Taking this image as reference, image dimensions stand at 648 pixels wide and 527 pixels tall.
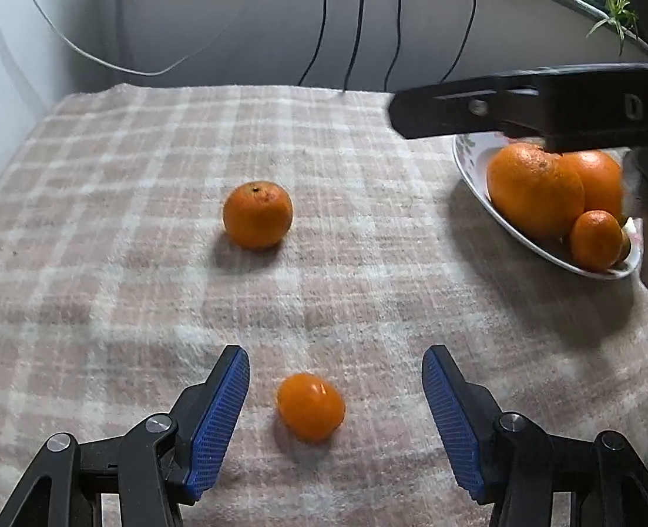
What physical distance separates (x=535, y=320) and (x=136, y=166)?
29.1cm

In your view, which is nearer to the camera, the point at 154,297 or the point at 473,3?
the point at 154,297

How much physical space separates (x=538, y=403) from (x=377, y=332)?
95 mm

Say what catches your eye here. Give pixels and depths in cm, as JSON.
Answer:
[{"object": "floral plate", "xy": [467, 168], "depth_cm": 23.5}, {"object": "checked-cloth counter", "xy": [107, 220], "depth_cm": 20.0}]

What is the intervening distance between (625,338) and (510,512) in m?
0.225

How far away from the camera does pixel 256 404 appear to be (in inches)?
5.68

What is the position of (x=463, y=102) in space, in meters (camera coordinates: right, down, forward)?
(0.043, -0.051, 0.099)

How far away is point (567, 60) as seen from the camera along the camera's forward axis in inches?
17.45

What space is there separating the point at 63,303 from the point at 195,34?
407mm

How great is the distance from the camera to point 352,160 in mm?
266

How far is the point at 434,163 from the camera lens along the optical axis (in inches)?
11.03

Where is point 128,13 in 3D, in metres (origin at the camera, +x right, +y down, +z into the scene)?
(-0.270, -0.337, 0.351)

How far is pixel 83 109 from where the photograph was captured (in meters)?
0.283

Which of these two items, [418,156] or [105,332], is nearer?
[105,332]

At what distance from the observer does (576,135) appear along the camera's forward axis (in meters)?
0.064

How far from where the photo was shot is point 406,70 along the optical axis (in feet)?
1.545

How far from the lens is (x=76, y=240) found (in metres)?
0.186

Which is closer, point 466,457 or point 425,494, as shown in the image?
point 466,457
